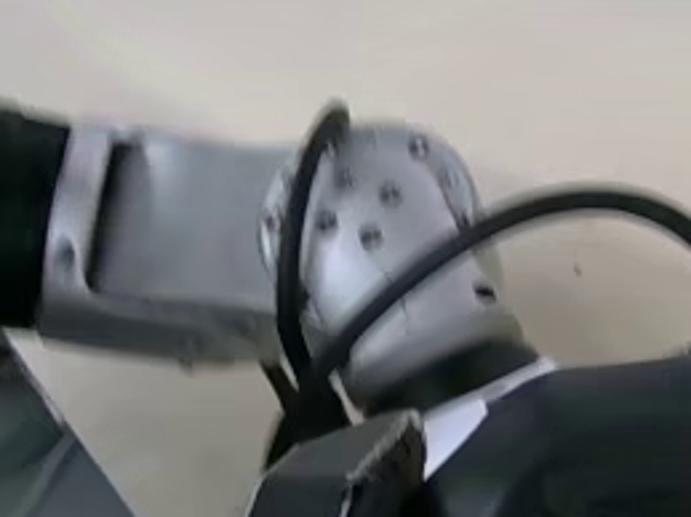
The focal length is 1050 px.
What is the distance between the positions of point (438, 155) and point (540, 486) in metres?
0.201

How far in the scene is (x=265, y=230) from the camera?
0.276 meters

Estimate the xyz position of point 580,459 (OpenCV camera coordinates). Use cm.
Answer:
(1.8, 1.5, 7.8)

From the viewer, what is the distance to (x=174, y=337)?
284 millimetres

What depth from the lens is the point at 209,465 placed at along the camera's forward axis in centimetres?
35.7

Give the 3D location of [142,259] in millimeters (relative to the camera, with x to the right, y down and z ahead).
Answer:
(-50, 1, 278)

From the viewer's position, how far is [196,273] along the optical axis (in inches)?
10.90

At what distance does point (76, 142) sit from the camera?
0.280 metres

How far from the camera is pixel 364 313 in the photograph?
0.248 metres

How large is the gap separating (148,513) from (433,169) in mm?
159

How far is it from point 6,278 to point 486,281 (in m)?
0.116

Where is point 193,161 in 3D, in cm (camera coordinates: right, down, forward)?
(-3.8, -2.4, 28.6)

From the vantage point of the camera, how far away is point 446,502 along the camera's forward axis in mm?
82

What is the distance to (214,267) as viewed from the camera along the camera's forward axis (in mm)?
277

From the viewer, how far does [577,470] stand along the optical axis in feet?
0.255
